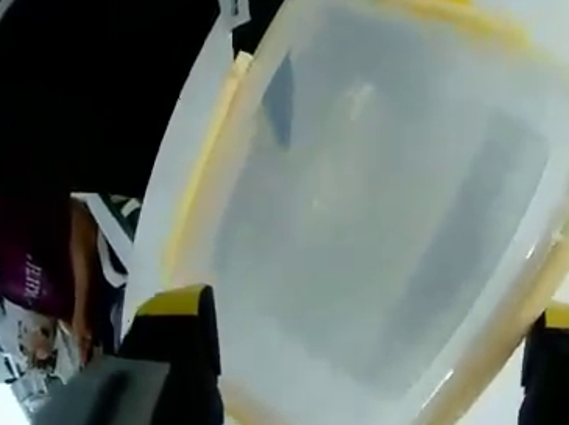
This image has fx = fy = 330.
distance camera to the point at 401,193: 6.7 inches.
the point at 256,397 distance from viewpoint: 9.4 inches.
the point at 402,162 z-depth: 6.6 inches.
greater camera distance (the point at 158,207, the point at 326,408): The point at 158,207.
